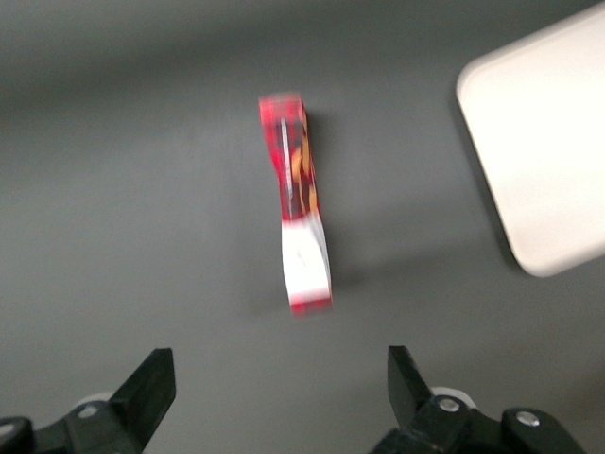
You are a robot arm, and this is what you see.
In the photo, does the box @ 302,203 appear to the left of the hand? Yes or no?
no

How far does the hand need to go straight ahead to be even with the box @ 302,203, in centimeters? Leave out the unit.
20.3

